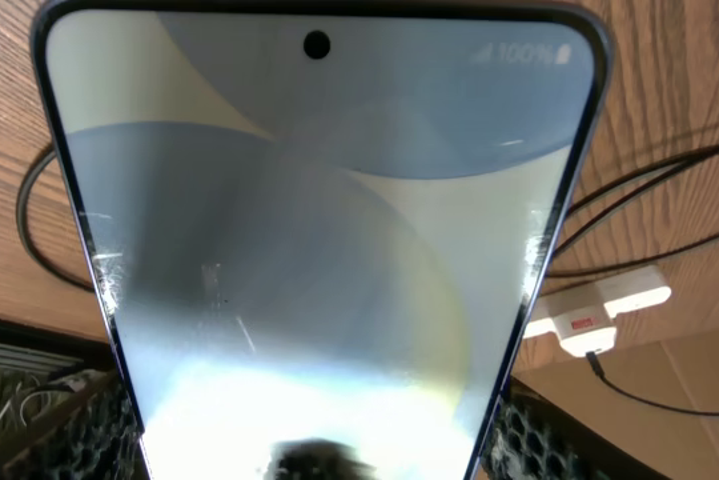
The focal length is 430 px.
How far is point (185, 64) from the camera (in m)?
0.056
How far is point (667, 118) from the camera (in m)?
0.229
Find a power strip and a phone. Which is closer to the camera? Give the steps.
Power strip: pixel (574, 312), depth ≈ 41.4 cm
Phone: pixel (322, 151), depth ≈ 6.0 cm
Compare the depths: 6.0 < 41.4
Answer: phone
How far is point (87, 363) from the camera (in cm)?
41.0
